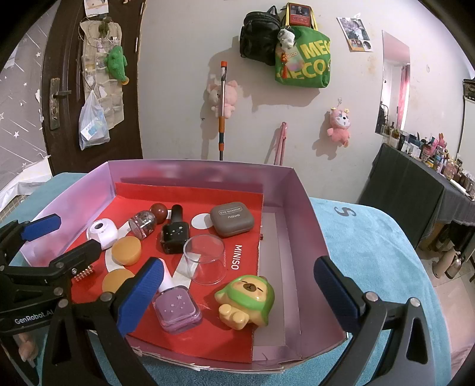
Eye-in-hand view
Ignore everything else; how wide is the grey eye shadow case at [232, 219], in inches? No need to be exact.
2
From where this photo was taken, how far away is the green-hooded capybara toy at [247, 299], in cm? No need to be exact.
12
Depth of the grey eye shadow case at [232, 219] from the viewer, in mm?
212
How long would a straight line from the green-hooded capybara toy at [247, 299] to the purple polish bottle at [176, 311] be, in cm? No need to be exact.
6
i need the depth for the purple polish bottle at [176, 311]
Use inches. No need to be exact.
5
